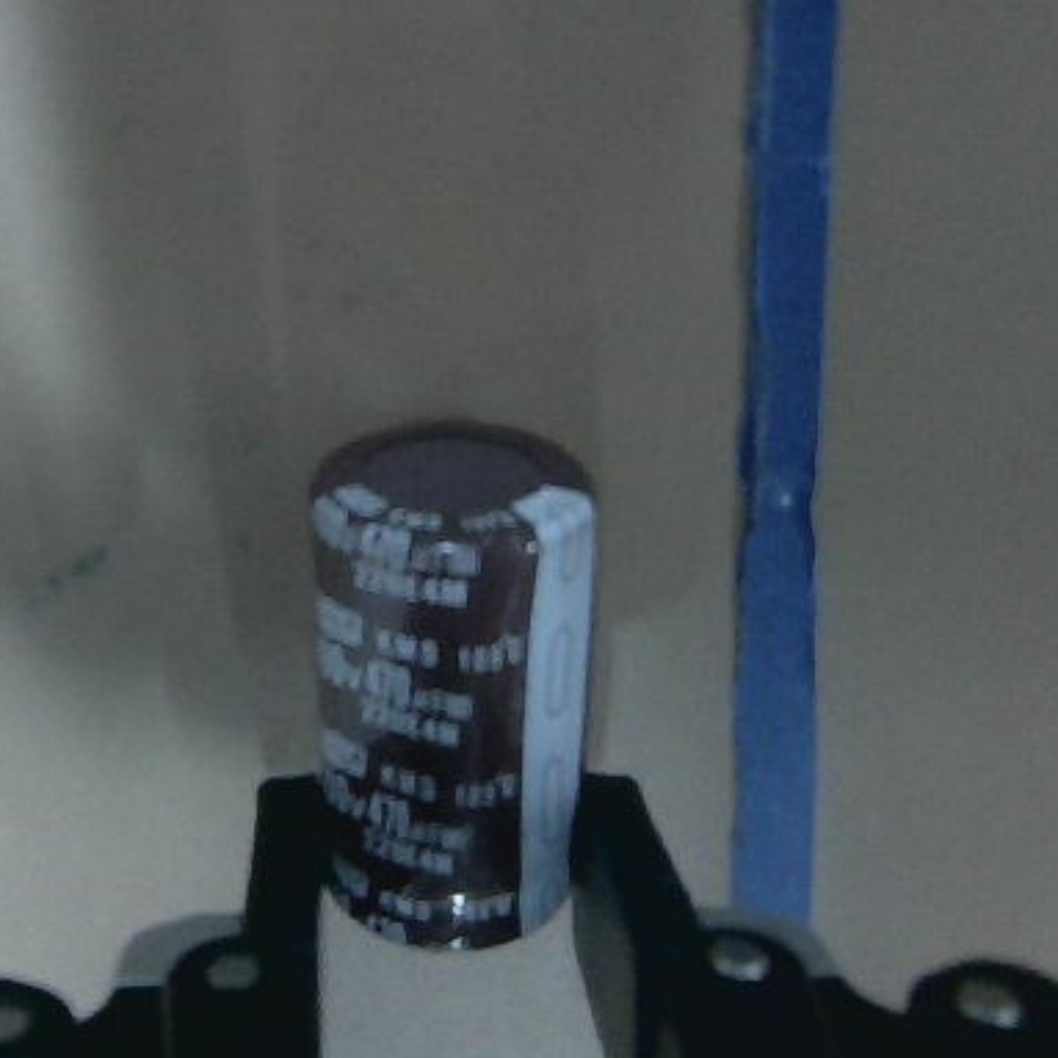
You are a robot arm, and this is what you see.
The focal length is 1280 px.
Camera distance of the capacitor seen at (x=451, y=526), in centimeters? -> About 13.0 cm.
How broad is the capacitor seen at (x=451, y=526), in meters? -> About 0.029 m.
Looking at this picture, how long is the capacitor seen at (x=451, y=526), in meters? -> About 0.058 m.
